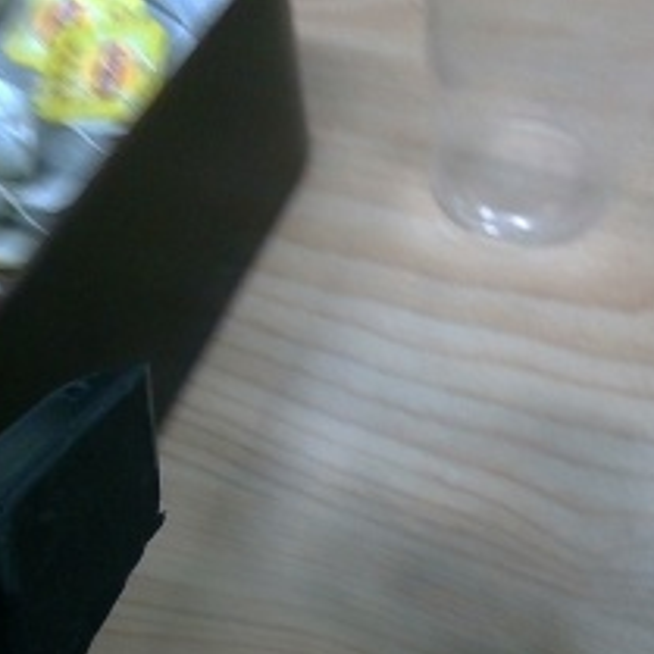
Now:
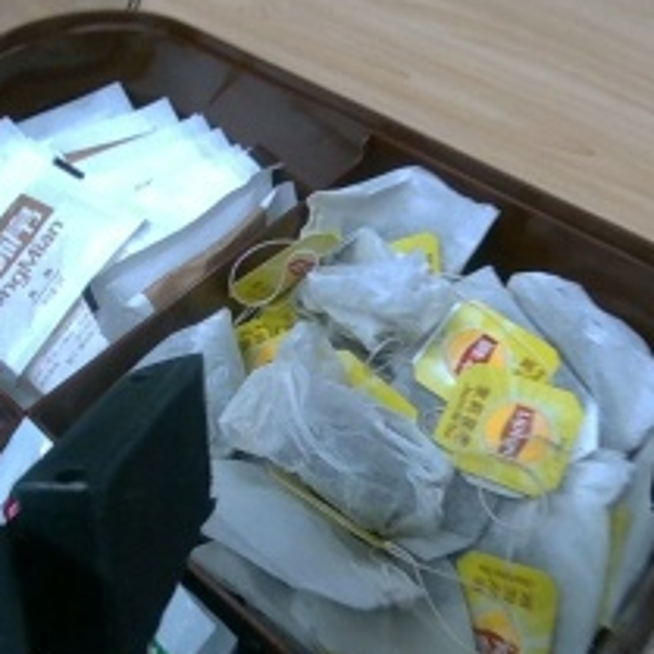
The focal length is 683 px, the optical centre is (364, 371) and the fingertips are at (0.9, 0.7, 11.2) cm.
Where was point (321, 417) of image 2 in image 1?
out of view
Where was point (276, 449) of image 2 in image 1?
out of view
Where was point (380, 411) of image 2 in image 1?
out of view
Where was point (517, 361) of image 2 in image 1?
[101, 10]
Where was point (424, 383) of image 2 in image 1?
[20, 62]
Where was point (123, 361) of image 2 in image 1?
out of view
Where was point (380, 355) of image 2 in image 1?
out of view
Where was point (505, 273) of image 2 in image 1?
out of view
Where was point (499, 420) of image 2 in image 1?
[89, 64]
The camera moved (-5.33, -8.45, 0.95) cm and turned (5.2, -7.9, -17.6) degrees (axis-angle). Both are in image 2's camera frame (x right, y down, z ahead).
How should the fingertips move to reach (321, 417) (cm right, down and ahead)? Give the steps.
In image 1: out of view, so can't triangulate
Estimated depth ≈ 14.6 cm
Right of the camera = (x - centre x) × depth / focal length = (321 - 364) × 14.6 / 683 = -0.9 cm
Down from the camera = (y - centre y) × depth / focal length = (417 - 371) × 14.6 / 683 = 1.0 cm
Offset = (right, down, depth) - fingertips = (-0.9, 1.0, 14.6) - (0.9, 0.7, 11.2) = (-1.8, 0.3, 3.4) cm
Would the fingertips close on that exact spot? no
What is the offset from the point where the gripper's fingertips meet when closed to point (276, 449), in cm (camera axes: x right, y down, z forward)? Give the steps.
In image 1: out of view, so can't triangulate
Estimated depth ≈ 14.4 cm
Right of the camera = (x - centre x) × depth / focal length = (276 - 364) × 14.4 / 683 = -1.9 cm
Down from the camera = (y - centre y) × depth / focal length = (449 - 371) × 14.4 / 683 = 1.6 cm
Offset = (right, down, depth) - fingertips = (-1.9, 1.6, 14.4) - (0.9, 0.7, 11.2) = (-2.8, 0.9, 3.2) cm
Would the fingertips close on that exact spot? no
